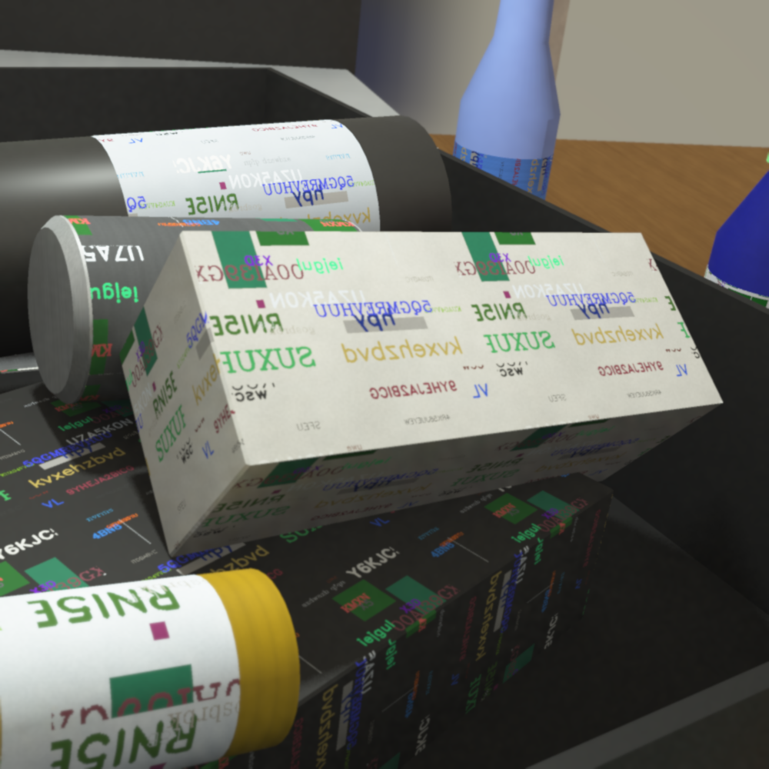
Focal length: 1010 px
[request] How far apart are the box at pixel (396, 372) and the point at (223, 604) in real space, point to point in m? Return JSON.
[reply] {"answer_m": 0.094}
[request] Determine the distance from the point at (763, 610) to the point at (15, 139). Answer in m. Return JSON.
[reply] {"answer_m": 0.527}
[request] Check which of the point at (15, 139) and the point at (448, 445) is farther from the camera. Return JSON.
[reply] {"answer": "point at (15, 139)"}
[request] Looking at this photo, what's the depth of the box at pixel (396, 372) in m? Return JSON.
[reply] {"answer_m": 0.293}
